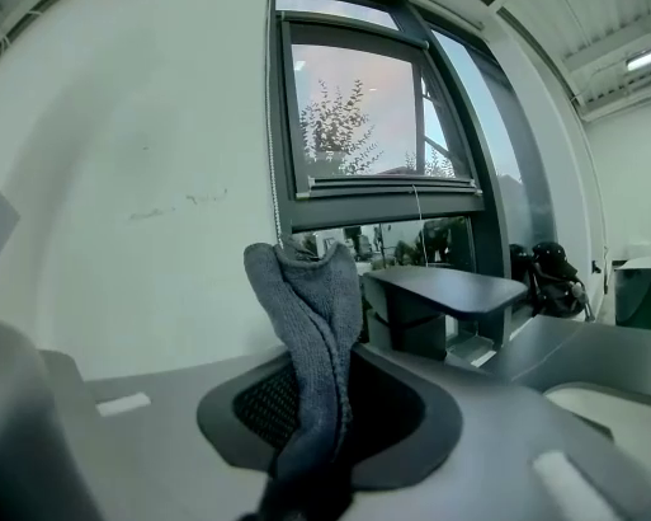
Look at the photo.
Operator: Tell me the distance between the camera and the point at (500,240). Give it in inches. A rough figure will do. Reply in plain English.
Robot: About 23 inches from the camera.
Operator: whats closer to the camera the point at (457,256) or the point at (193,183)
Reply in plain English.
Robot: The point at (193,183) is in front.
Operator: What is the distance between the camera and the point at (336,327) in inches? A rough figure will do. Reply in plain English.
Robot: The depth is 4 inches.
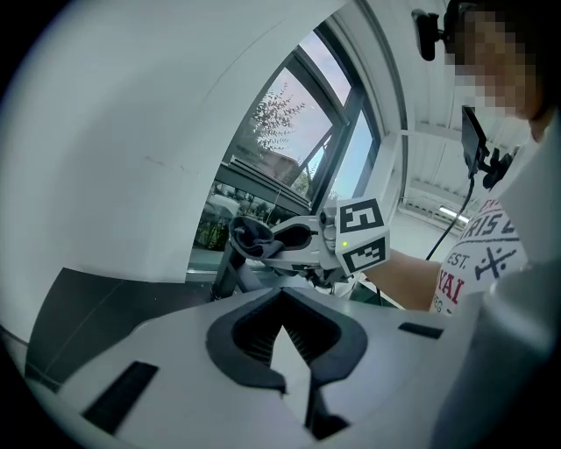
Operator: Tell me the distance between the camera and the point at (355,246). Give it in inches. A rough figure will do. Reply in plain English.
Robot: About 5 inches from the camera.
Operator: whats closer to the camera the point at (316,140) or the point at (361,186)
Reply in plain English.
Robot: The point at (316,140) is in front.
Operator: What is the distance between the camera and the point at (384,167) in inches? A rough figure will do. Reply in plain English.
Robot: The depth is 54 inches.
